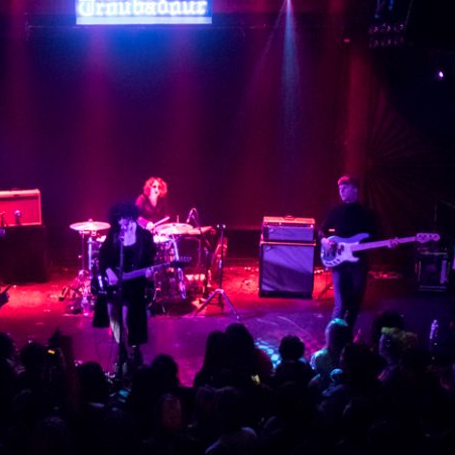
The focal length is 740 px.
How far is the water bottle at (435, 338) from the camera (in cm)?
708.2
